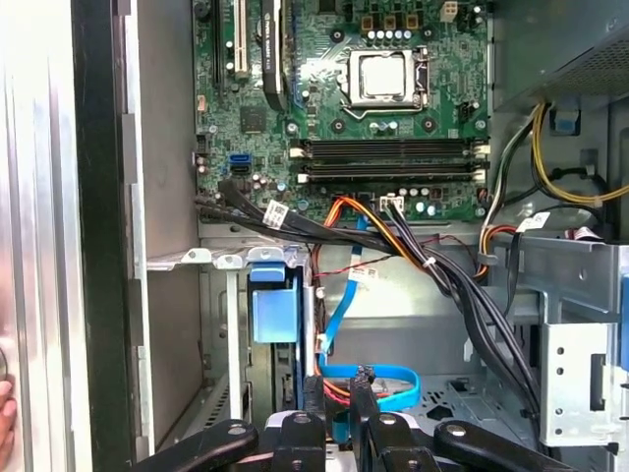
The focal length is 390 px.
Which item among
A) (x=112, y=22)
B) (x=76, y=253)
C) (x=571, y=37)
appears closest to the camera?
(x=112, y=22)

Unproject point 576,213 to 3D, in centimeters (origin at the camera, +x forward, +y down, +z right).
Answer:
(29.7, -2.1, 20.3)

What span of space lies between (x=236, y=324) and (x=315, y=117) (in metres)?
0.199

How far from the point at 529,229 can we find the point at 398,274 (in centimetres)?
11.9

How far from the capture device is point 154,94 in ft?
0.838

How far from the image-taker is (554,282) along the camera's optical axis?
0.236 metres

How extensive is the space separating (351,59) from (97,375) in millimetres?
285

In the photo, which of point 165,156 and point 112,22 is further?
point 165,156

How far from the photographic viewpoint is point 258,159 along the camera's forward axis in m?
0.326

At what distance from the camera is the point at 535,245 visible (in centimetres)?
24.9

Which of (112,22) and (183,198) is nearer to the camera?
(112,22)

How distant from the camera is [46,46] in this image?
34.4cm

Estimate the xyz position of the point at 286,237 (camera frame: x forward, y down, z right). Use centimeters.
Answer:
(27.2, -0.3, -1.8)

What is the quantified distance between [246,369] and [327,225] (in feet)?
0.404

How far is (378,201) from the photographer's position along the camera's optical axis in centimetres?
31.1

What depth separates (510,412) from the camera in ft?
0.973

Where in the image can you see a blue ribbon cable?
(344, 305)

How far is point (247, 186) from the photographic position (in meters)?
0.307
